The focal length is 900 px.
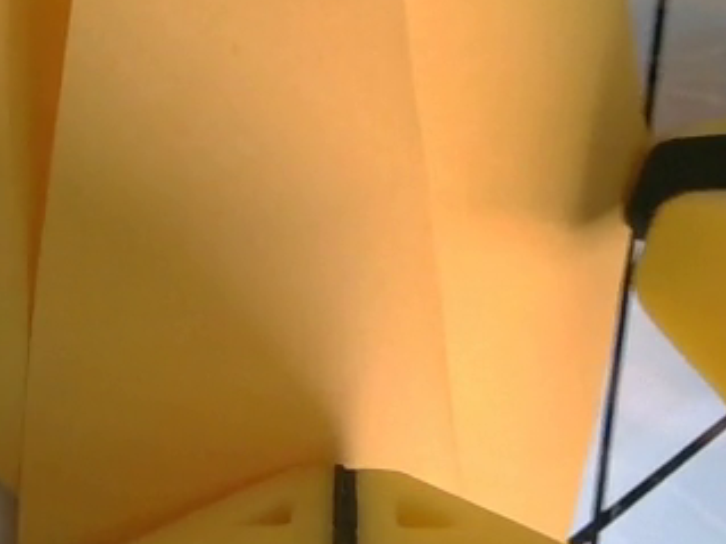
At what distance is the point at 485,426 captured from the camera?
124 millimetres

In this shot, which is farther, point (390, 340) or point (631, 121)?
point (631, 121)

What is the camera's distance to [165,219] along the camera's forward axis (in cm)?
7.3

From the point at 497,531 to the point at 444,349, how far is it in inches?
1.23

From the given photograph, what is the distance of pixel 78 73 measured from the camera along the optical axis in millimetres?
64

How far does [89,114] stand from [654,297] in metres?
0.077

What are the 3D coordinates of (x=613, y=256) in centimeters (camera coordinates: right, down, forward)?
(3.8, -0.3, 13.9)

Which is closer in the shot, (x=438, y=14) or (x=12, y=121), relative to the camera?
(x=12, y=121)

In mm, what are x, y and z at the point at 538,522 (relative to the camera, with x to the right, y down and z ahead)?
(27, 38, 144)

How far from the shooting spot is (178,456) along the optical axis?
0.267 ft

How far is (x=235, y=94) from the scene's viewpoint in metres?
0.075

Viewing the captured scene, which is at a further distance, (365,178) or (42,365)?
(365,178)

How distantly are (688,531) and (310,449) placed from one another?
0.136 meters

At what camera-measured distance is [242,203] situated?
0.079 meters

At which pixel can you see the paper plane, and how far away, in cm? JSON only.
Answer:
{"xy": [246, 92], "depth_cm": 7.5}

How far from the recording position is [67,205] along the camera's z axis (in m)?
0.066

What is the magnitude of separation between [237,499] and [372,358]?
0.021 meters

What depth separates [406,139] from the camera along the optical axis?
93mm
